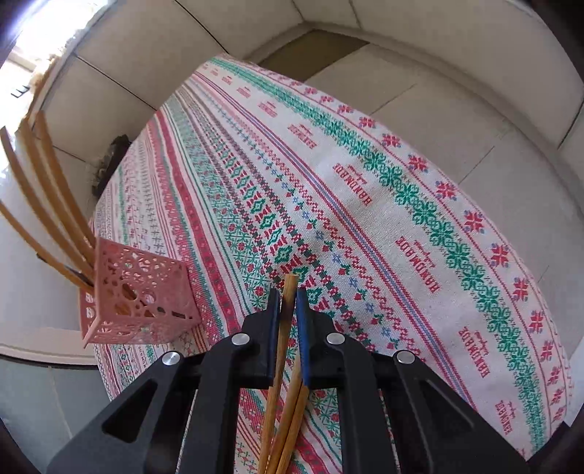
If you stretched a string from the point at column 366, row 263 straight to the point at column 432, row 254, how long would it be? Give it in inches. Around 1.7 inches, point to point.
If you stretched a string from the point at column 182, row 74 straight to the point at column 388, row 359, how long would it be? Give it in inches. Around 42.8 inches, point to point.
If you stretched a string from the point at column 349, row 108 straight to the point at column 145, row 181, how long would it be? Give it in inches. Around 12.7 inches, point to point.
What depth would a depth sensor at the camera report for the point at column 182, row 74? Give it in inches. About 26.8 inches.
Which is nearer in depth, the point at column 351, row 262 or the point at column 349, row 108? The point at column 351, row 262 is closest.
